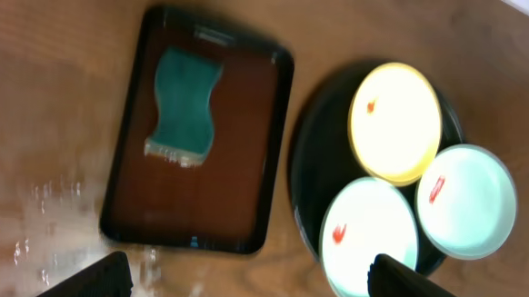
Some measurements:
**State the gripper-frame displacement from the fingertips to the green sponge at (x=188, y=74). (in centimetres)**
Left 7.1cm, then up 1.6cm, then forward 28.0cm.

